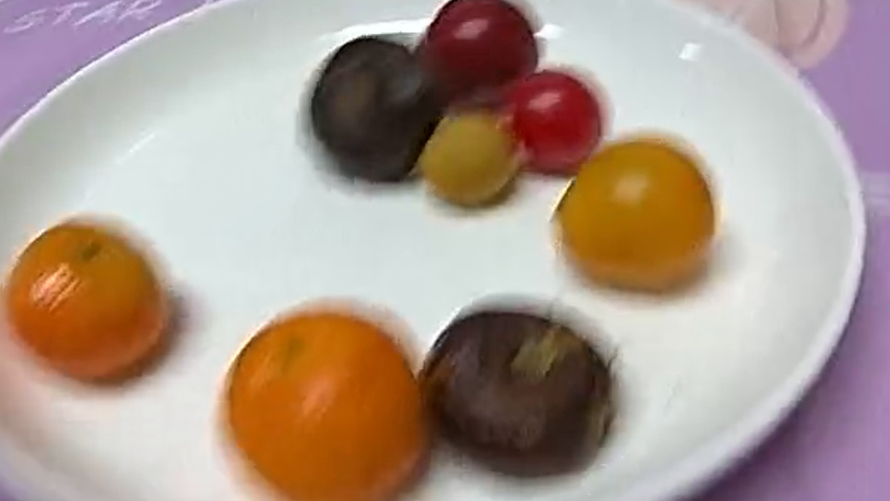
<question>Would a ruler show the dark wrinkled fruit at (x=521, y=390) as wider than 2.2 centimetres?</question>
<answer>yes</answer>
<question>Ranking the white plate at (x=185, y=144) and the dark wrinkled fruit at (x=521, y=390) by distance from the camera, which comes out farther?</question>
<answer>My answer is the white plate.</answer>
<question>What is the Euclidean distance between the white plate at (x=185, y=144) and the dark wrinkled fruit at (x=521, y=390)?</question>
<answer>I get 17.3 centimetres.</answer>
